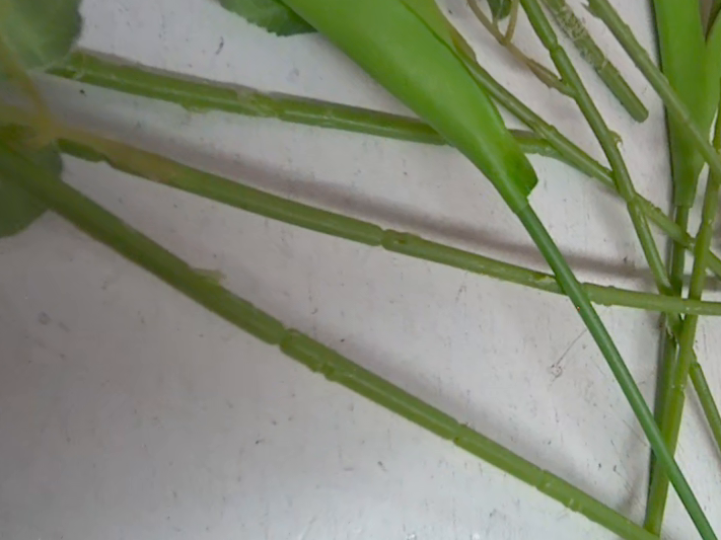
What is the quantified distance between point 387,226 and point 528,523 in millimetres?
95

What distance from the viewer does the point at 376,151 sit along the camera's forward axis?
19.1 cm

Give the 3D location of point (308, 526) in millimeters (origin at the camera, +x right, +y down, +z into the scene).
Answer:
(-10, 58, 173)

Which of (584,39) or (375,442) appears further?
(584,39)

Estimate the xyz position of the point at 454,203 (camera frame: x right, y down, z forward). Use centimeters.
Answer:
(2.9, -1.8, 20.0)

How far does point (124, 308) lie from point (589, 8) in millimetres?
172

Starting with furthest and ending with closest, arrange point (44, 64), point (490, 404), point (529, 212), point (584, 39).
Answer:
point (584, 39), point (490, 404), point (529, 212), point (44, 64)

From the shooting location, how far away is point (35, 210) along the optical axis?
14.4 cm

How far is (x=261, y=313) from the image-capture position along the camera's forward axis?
0.172 metres

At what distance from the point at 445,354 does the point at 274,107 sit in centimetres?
7.5

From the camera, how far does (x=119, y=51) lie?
0.165m

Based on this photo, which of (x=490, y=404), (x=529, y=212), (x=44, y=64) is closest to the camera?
(x=44, y=64)

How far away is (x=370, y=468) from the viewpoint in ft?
0.593

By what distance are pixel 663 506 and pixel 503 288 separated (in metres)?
0.095

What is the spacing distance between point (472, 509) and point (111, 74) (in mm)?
134

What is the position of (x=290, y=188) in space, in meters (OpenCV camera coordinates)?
(-0.014, -0.019, 0.179)

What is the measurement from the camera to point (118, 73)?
160 mm

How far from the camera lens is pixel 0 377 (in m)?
0.150

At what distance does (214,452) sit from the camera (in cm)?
16.5

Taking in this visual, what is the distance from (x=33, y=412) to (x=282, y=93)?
0.084m

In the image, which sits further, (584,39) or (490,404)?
(584,39)

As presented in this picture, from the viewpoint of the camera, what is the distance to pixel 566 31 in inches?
8.85

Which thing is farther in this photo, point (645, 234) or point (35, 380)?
point (645, 234)
